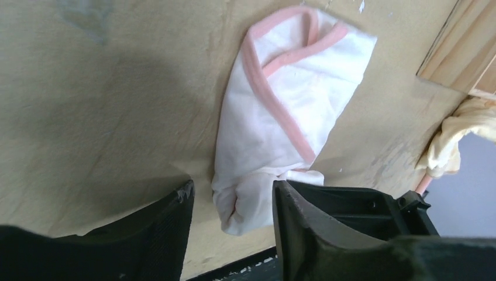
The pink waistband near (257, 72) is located 65 mm from the end effector's fingertips.
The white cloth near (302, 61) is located 80 mm from the end effector's fingertips.
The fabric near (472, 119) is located 436 mm from the end effector's fingertips.
